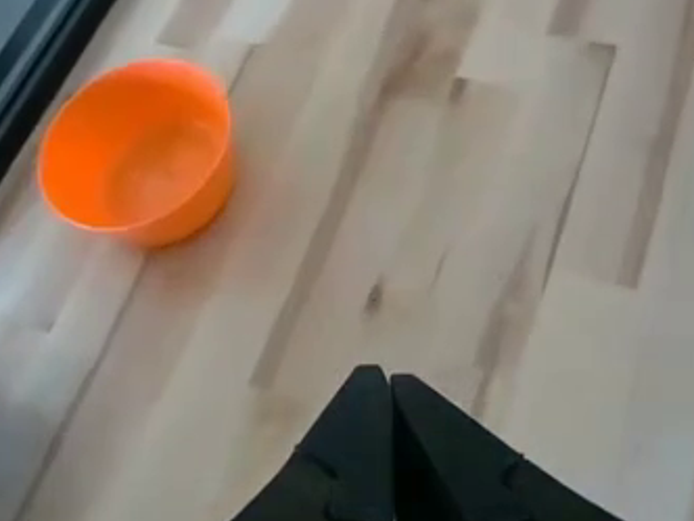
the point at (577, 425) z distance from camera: 32.4 centimeters.
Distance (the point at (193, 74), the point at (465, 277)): 20.3 centimeters.
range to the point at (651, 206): 36.7 centimeters.
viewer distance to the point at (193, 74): 41.1 centimeters.
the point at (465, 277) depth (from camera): 36.9 centimeters.
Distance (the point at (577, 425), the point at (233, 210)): 23.0 centimeters.
